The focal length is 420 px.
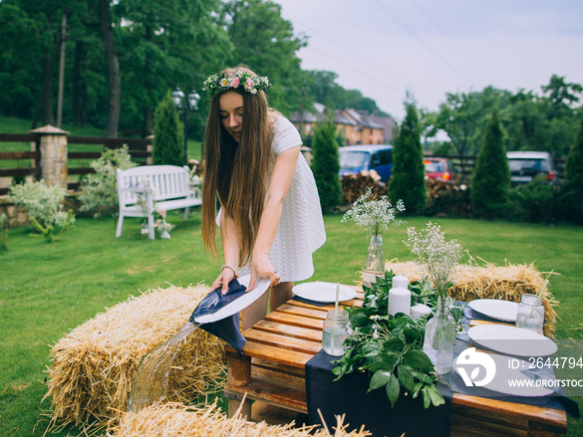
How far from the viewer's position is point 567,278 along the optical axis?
5.11 metres

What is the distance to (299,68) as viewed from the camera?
3913 cm

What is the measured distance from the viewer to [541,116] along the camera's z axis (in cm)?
2496

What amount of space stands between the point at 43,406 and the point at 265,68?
33.1 meters

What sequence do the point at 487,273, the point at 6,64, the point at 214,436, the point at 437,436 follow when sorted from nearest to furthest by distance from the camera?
the point at 214,436, the point at 437,436, the point at 487,273, the point at 6,64

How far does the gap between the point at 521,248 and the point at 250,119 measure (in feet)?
20.4

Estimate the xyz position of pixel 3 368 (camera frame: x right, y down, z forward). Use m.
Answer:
(-2.03, 1.06, 2.88)

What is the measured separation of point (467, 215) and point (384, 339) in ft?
32.8

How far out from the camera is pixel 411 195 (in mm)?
10436

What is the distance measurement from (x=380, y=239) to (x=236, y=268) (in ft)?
3.31

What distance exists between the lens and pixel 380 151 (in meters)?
13.4

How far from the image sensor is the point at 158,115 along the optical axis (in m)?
11.2

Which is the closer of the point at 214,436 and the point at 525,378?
the point at 214,436

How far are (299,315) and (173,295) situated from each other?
1.13 m

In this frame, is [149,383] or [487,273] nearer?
[149,383]

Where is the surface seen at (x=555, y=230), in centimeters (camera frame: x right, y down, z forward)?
(541, 25, 875)

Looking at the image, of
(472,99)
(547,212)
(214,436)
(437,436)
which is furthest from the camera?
(472,99)

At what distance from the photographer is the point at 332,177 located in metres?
10.7

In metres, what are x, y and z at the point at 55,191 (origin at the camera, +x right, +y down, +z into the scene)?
(-4.61, -0.53, 8.03)

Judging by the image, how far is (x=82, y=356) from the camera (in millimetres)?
2272

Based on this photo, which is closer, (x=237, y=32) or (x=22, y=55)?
(x=22, y=55)

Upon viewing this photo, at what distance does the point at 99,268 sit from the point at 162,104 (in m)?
7.05

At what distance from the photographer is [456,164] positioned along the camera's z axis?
17.4 meters
